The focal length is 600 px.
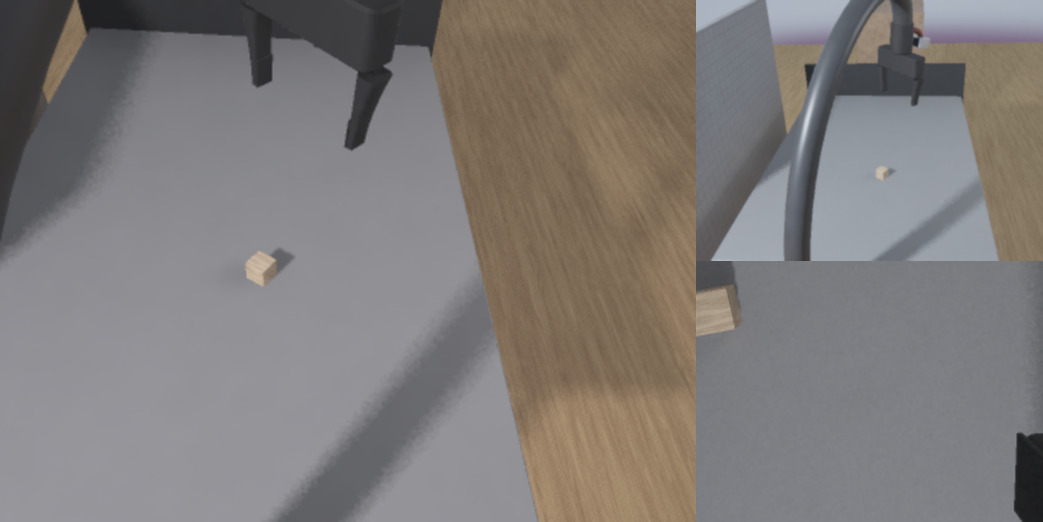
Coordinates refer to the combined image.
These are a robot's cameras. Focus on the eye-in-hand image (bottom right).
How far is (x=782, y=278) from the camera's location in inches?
15.46

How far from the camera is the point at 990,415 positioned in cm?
42.3

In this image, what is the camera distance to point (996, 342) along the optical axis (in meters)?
0.409

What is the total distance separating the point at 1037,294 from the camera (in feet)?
1.316

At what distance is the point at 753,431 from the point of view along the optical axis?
0.421 meters

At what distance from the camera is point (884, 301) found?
1.309ft

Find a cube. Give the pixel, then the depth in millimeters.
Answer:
(713, 310), 370 millimeters

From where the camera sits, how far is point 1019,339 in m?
0.409
